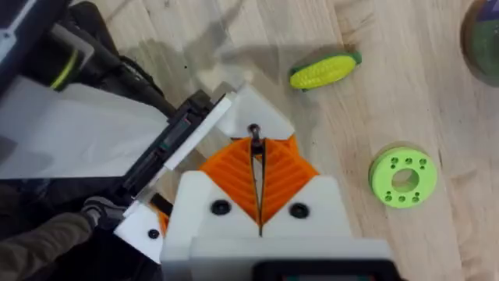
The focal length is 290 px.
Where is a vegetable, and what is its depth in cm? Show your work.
Pixel: (323, 72)
Edge pixels: (289, 84), (361, 56)
Apparent span = sqrt((361 - 289)^2 + (84 - 56)^2) = 77 px
True span: about 9.5 cm
Depth = focal length * true span / apparent span = 290 * 9.5 / 77 = 35.8 cm
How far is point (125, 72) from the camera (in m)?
0.226
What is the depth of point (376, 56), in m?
0.379
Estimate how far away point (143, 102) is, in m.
0.224
